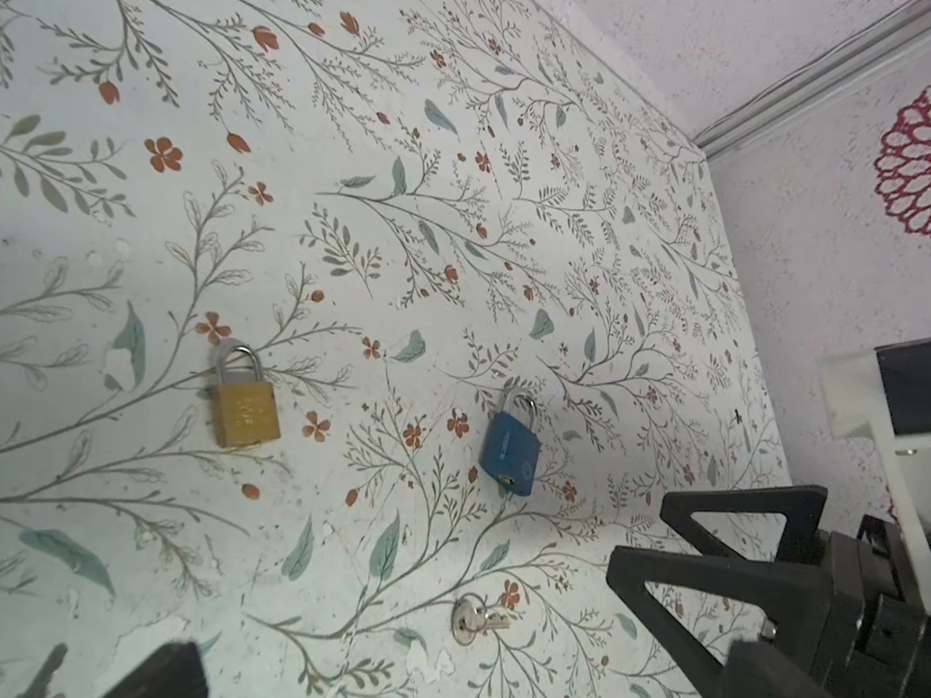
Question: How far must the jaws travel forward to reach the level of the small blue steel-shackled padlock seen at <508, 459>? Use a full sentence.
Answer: The small blue steel-shackled padlock seen at <508, 459> lies ahead of the gripper tips, along the gripper axis, by 20.9 centimeters.

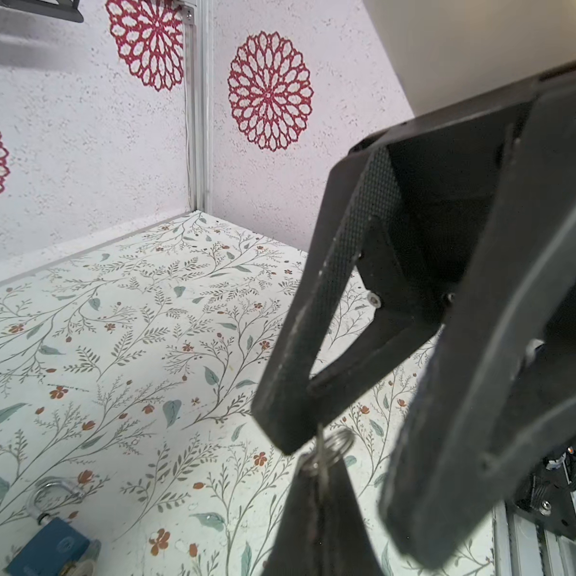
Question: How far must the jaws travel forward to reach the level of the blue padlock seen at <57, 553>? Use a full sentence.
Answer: The blue padlock seen at <57, 553> lies ahead of the gripper tips, along the gripper axis, by 7.3 centimeters.

